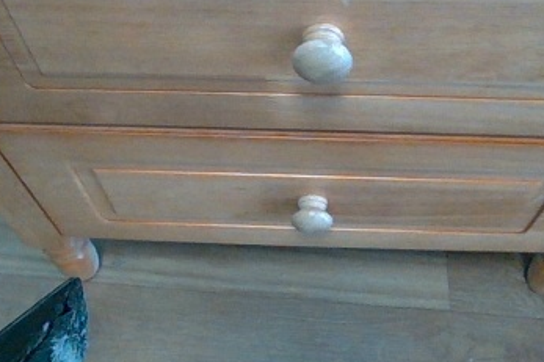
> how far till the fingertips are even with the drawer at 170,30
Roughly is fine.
I'd say 19 cm.
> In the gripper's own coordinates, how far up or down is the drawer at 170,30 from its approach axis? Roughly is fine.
Move 2 cm down.
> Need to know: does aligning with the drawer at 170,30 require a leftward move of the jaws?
Yes
